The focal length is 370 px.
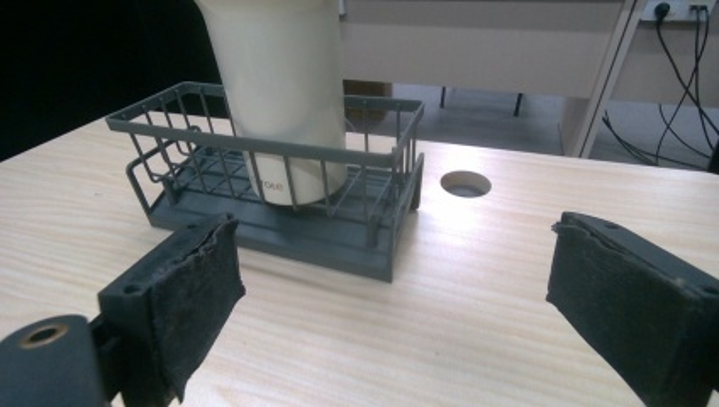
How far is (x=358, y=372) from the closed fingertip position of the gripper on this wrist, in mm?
143

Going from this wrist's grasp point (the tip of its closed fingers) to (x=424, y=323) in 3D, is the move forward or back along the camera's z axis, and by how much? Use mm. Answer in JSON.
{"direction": "forward", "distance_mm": 133}

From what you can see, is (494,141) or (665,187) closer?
(665,187)

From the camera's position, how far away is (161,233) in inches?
13.31

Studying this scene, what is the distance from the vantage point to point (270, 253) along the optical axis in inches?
11.85

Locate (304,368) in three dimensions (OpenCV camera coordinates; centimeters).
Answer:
(-3.3, 10.1, 22.5)

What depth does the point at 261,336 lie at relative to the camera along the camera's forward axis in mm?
244

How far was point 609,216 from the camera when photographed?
12.43 inches

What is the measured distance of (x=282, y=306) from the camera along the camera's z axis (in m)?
0.263

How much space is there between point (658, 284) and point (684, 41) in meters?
1.546

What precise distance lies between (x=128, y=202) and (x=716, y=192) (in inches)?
22.54

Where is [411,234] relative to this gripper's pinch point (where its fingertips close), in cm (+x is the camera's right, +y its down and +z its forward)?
(3.6, 1.7, 20.0)

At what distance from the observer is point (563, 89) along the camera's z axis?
53.59 inches

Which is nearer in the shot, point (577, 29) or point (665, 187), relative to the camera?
point (665, 187)

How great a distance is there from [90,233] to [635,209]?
49.9 cm

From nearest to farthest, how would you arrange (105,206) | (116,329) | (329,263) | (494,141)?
(116,329) < (329,263) < (105,206) < (494,141)

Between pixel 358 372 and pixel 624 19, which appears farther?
pixel 624 19

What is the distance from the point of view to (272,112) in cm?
23.3

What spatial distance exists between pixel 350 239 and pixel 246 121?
115mm

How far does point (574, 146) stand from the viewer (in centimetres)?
149.4

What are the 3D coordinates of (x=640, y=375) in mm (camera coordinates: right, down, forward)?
(54, 33, 70)

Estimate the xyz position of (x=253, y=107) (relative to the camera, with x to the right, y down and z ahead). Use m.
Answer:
(-0.066, -0.061, 0.233)

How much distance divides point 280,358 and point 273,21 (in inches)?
7.86

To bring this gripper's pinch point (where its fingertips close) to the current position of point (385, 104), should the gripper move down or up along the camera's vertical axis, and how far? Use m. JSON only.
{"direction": "up", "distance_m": 0.088}

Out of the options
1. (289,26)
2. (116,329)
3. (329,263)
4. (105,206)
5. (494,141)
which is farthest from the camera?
(494,141)

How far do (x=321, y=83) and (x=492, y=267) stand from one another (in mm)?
183

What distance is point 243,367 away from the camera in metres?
0.228
